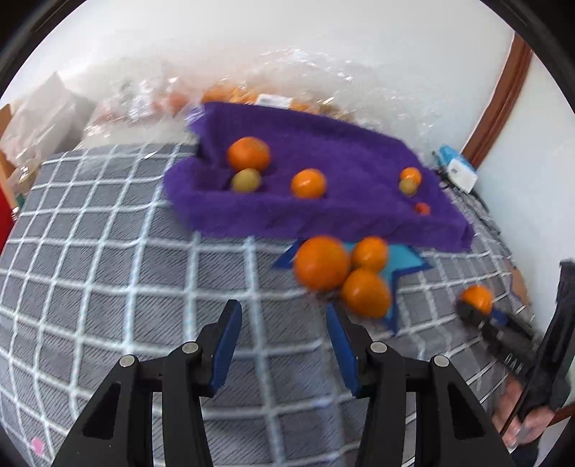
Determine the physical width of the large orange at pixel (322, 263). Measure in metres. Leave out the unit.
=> 0.038
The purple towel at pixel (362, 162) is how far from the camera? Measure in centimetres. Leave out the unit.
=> 28.6
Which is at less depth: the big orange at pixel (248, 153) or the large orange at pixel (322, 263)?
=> large orange
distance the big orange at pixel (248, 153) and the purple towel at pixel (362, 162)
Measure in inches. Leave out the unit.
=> 7.0
